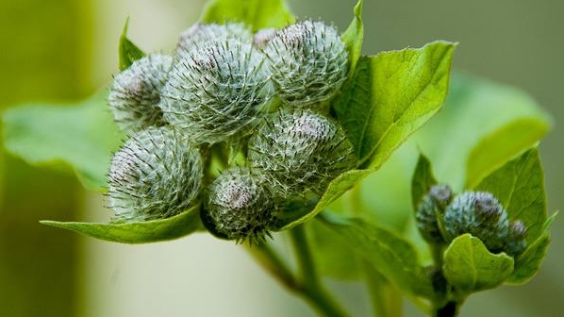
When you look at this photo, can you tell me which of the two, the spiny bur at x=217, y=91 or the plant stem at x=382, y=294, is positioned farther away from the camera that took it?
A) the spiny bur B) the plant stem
B) the plant stem
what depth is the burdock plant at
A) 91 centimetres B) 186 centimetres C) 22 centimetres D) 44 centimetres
C) 22 centimetres
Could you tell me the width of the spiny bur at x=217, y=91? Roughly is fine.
2 centimetres.
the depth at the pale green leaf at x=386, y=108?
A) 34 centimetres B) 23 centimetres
B) 23 centimetres
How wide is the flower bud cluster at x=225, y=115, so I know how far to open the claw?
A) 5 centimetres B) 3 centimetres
A) 5 centimetres
